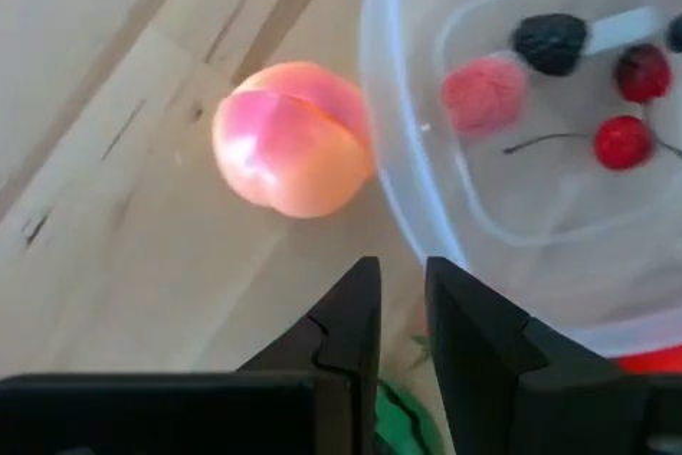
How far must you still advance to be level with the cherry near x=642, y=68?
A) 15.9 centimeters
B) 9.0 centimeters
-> B
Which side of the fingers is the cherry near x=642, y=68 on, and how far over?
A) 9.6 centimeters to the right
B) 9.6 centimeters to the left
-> A
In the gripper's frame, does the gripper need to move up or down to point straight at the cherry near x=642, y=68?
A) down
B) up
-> B
